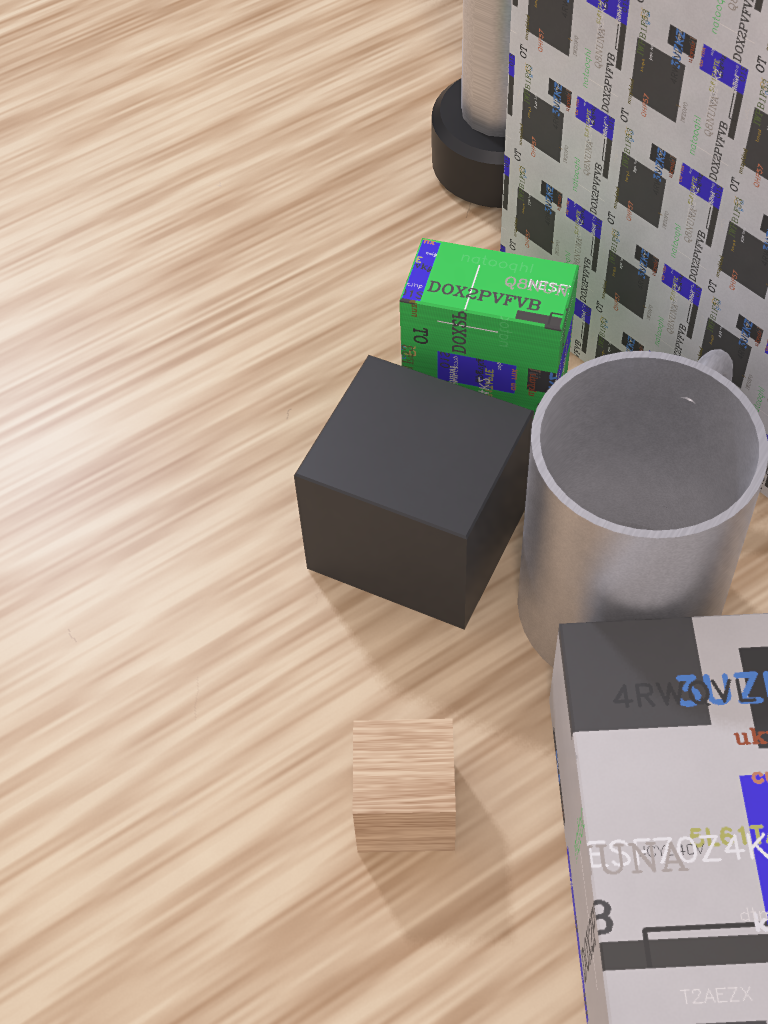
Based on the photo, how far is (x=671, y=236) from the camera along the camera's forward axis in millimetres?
549

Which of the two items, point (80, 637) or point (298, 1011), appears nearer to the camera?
point (298, 1011)

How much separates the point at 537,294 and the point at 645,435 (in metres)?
0.067

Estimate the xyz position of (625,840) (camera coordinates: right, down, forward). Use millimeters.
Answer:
(76, 104, 459)

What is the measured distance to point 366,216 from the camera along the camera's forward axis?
0.704 m

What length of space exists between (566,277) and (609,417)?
2.35 inches

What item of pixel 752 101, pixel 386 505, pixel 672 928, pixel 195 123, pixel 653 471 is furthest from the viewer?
pixel 195 123

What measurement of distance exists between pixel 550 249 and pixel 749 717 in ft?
0.749

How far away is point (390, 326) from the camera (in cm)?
66.3

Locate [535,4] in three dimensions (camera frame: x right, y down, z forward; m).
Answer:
(0.055, -0.184, 0.529)

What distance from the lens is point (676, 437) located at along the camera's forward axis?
1.770ft

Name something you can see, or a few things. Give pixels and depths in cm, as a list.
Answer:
- mug (637, 474): 56.6 cm

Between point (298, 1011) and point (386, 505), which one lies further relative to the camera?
point (386, 505)

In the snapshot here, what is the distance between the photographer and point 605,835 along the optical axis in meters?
0.460

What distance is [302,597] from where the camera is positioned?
0.583 metres

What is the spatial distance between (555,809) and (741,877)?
91 mm

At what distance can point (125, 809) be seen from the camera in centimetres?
53.4

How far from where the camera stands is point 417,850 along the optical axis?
520 mm
